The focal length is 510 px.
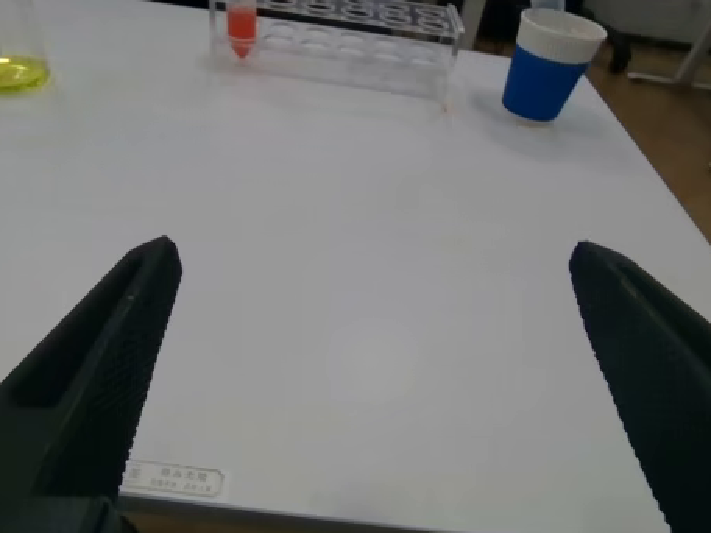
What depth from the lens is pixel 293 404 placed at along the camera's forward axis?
9.63 inches

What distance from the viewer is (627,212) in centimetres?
42.0

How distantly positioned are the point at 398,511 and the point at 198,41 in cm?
52.3

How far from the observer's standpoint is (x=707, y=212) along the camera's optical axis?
1.866 meters

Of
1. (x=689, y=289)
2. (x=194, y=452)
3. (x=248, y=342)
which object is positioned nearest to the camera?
(x=194, y=452)

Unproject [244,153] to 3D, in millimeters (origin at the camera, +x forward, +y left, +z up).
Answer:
(401, 89, 90)

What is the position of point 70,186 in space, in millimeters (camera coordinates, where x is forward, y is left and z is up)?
(339, 195, 55)

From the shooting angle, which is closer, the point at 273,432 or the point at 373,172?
the point at 273,432

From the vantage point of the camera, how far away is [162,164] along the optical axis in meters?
0.374

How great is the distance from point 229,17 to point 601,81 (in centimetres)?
271.3

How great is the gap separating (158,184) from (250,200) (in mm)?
66

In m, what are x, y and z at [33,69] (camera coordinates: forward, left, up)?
(0.414, 0.269, 0.165)

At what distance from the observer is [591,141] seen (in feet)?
1.669

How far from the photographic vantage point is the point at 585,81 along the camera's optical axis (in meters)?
0.625

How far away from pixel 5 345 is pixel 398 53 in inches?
20.30

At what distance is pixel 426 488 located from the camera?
224mm

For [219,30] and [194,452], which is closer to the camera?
[194,452]

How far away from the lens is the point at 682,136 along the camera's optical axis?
233.5 cm

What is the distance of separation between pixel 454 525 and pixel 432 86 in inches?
16.96

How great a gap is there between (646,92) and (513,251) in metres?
2.835

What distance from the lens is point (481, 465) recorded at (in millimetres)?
237

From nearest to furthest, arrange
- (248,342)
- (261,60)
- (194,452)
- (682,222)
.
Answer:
1. (194,452)
2. (248,342)
3. (682,222)
4. (261,60)

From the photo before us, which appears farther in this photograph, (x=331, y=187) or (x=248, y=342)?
(x=331, y=187)
